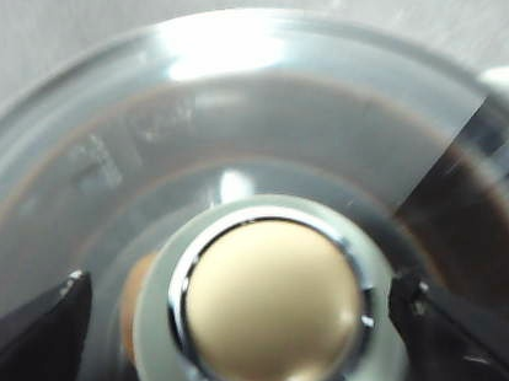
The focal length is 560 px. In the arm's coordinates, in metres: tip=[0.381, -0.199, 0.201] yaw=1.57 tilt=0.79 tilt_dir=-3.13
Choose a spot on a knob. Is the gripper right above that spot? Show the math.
Knob: at (273, 312)
Spot straight below the gripper: (243, 289)
Gap right in the picture ≈ 0.006 m
Gap up in the picture ≈ -0.006 m
Picture right, in the arm's axes = (cos(yaw), sin(yaw)) = (cos(1.57), sin(1.57)) = (0.001, 1.000)
Picture up, in the arm's axes = (-sin(yaw), cos(yaw)) = (-1.000, 0.001)
Move = gap right × picture right + gap up × picture up = 0.006 × (0.001, 1.000) + (-0.006) × (-1.000, 0.001) = (0.006, 0.006) m
Target = tip + move = (0.381, -0.199) + (0.006, 0.006) = (0.387, -0.193) m
Distance to move = √(0.006² + 0.006²) = 0.008 m
Lined up (within 0.02 m)? 0.008 < 0.02, so yes
